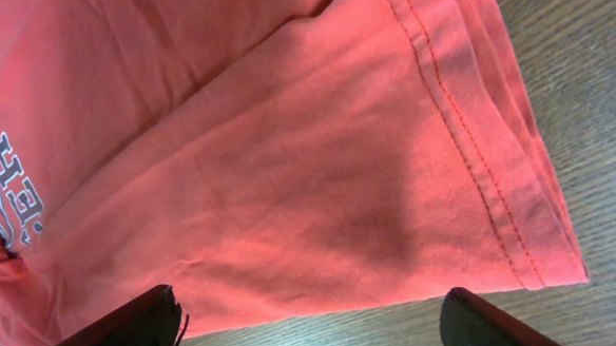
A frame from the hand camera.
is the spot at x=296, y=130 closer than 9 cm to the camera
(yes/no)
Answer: no
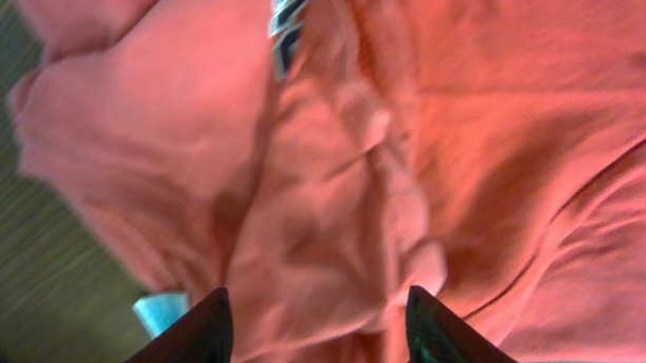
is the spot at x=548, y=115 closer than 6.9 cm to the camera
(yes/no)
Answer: no
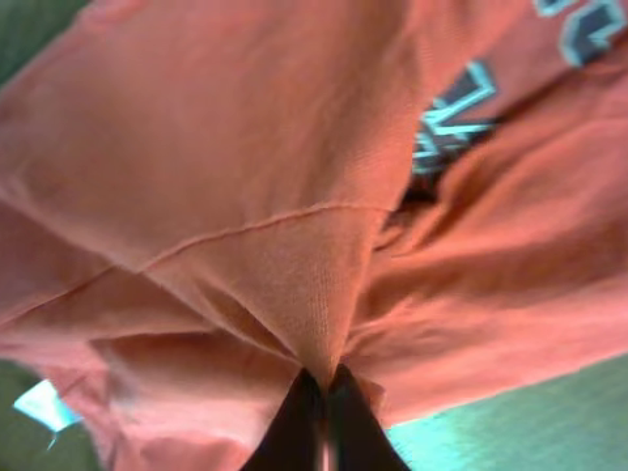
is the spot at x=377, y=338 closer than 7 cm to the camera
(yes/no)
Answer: no
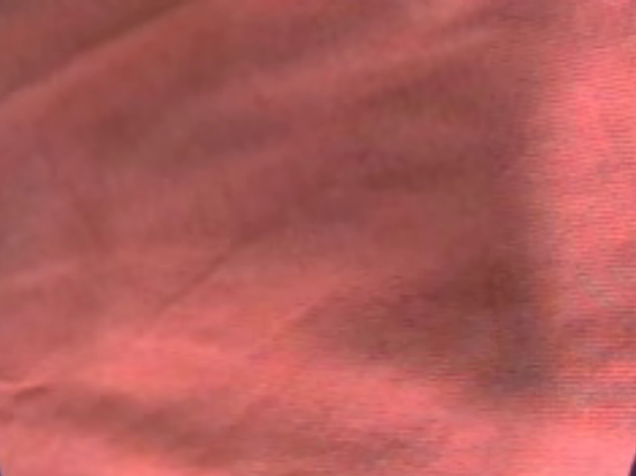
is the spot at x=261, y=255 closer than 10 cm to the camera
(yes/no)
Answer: no
